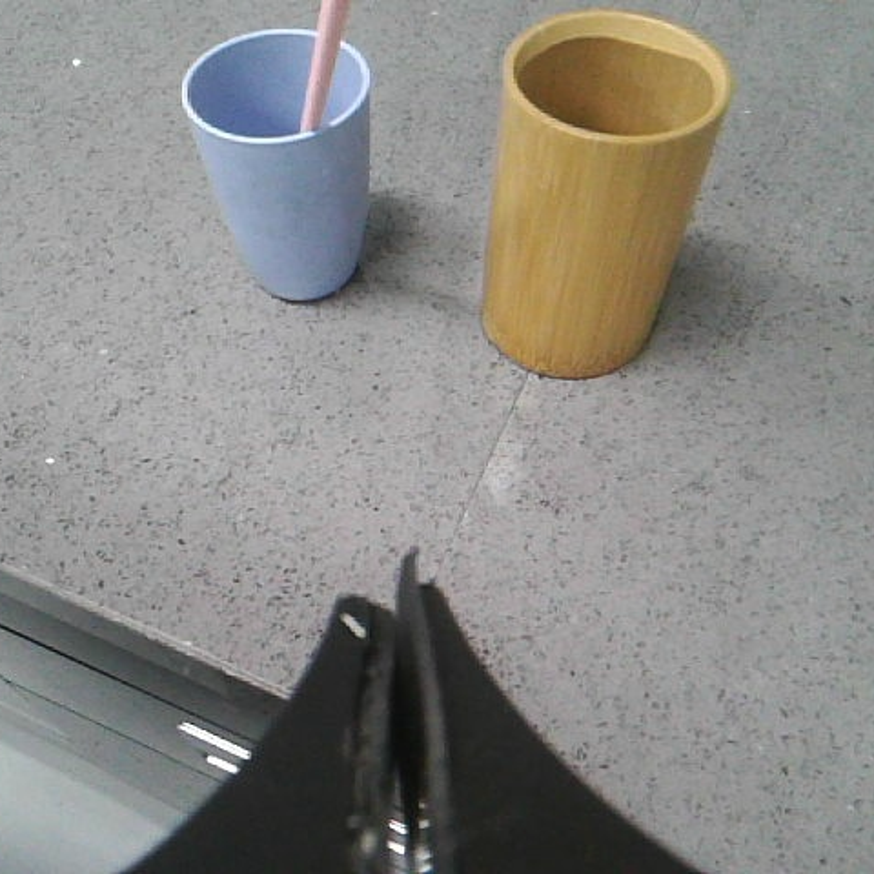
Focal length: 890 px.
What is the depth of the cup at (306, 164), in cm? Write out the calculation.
Physical size ≈ 7.0 cm
Edge pixels: (204, 164), (368, 164)
Apparent size = 368 − 204 = 164 px
Distance from the camera = focal length × physical size / apparent size = 890 × 7.0 / 164 = 38.0 cm
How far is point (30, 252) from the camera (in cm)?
47.6
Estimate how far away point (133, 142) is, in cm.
52.6
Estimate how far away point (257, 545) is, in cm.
36.8
